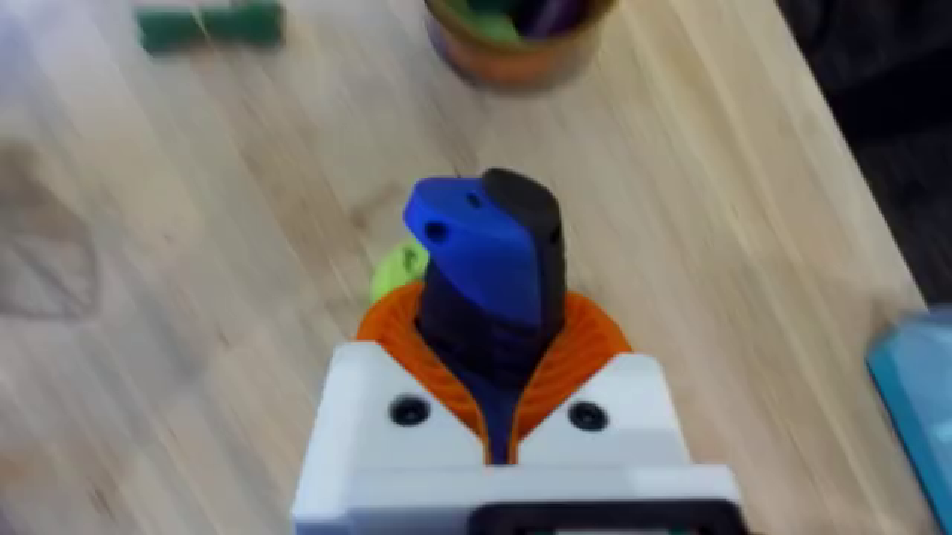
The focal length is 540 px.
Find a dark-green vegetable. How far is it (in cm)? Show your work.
Pixel: (208, 24)
Endpoints: (140, 31), (282, 22)
Size in pixels = sqrt((282 - 140)^2 + (31 - 22)^2) = 142 px
Physical size: about 10.3 cm
Distance from the camera = focal length * physical size / size in pixels = 540 * 10.3 / 142 = 39.2 cm
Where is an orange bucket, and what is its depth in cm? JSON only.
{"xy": [512, 51], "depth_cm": 39.7}
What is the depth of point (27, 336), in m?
0.397
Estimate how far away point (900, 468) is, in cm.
52.2
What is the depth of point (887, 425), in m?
0.519
